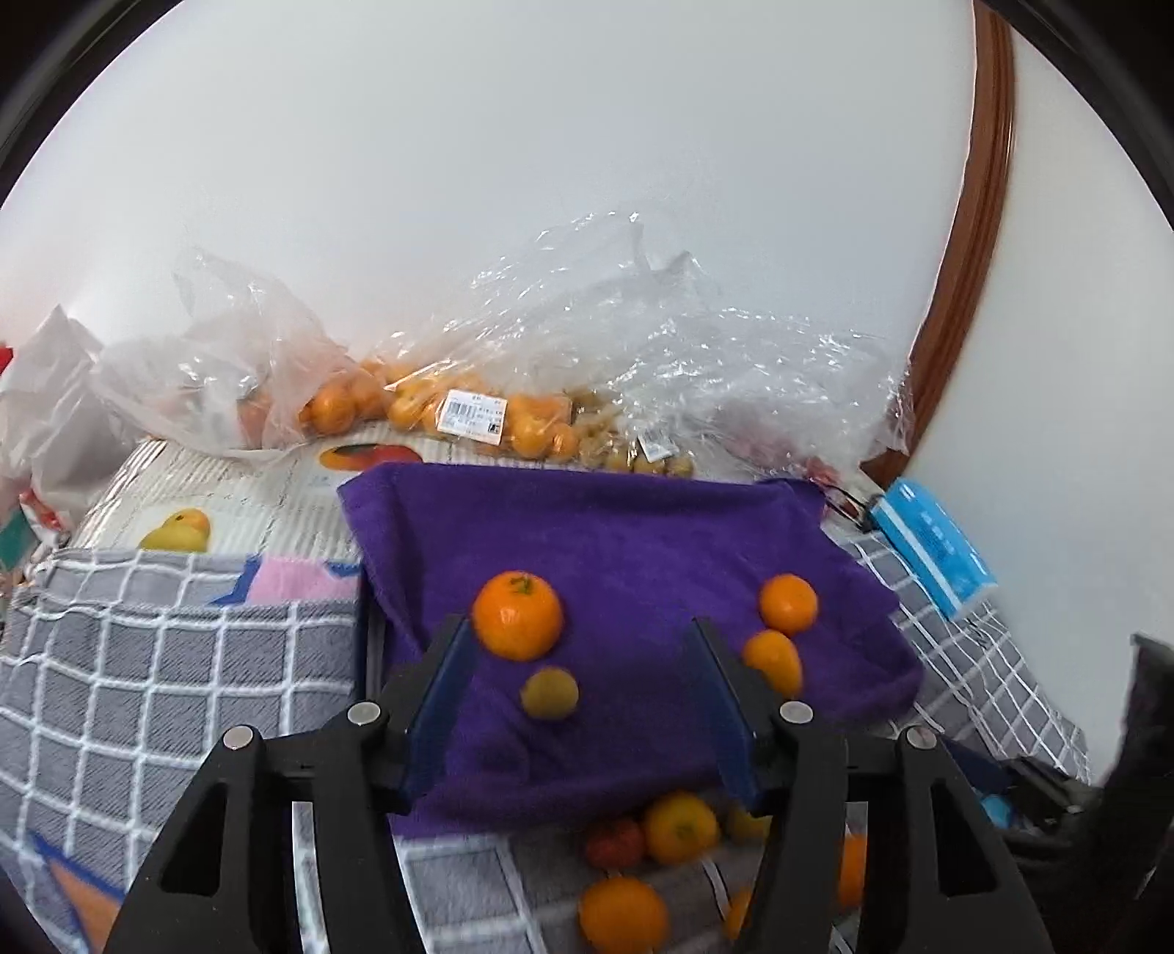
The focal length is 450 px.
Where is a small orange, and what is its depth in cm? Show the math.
Position in the image: (515, 614)
Edges: (475, 599), (560, 633)
Span in pixels = √((560 - 475)² + (633 - 599)²) = 92 px
Physical span ≈ 4.3 cm
Distance from the camera = focal length · physical span / span in pixels = 450 · 4.3 / 92 = 21.0 cm
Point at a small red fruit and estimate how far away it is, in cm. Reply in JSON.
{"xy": [609, 842], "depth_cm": 13.8}
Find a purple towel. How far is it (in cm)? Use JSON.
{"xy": [637, 558], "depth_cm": 30.2}
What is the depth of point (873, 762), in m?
0.061
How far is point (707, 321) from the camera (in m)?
0.364
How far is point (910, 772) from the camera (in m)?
0.052
